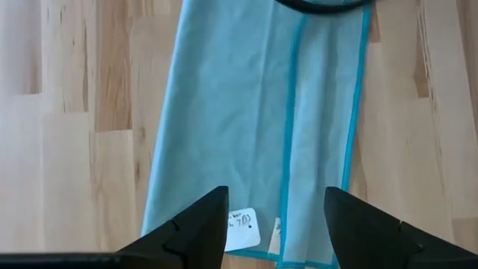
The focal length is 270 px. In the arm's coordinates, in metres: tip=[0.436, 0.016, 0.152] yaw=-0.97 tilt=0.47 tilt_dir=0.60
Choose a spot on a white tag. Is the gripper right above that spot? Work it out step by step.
White tag: at (242, 231)
Spot straight below the gripper: (267, 192)
Offset right in the picture: about -0.025 m
Offset up in the picture: about -0.038 m
Picture right, in the arm's axes = (cos(yaw), sin(yaw)) = (cos(-0.97), sin(-0.97)) = (0.565, -0.825)
Picture up, in the arm's axes = (-sin(yaw), cos(yaw)) = (0.825, 0.565)
Move = offset right * picture right + offset up * picture up = -0.025 * (0.565, -0.825) + (-0.038) * (0.825, 0.565) = (-0.045, -0.001) m
New position = tip + move = (0.436, 0.016) + (-0.045, -0.001) = (0.391, 0.015) m
Distance to move = sqrt((-0.045)^2 + (-0.001)^2) = 0.045 m
Lined up (within 0.02 m)? 0.045 >= 0.02, so no
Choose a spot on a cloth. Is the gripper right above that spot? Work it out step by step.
Cloth: at (260, 105)
Spot straight below the gripper: (267, 192)
Offset right in the picture: about -0.006 m
Offset up in the picture: about 0.087 m
Picture right, in the arm's axes = (cos(yaw), sin(yaw)) = (cos(-0.97), sin(-0.97)) = (0.565, -0.825)
Picture up, in the arm's axes = (-sin(yaw), cos(yaw)) = (0.825, 0.565)
Move = offset right * picture right + offset up * picture up = -0.006 * (0.565, -0.825) + 0.087 * (0.825, 0.565) = (0.068, 0.054) m
New position = tip + move = (0.436, 0.016) + (0.068, 0.054) = (0.504, 0.070) m
Distance to move = sqrt(0.068^2 + 0.054^2) = 0.087 m
Lined up (within 0.02 m)? 0.087 >= 0.02, so no
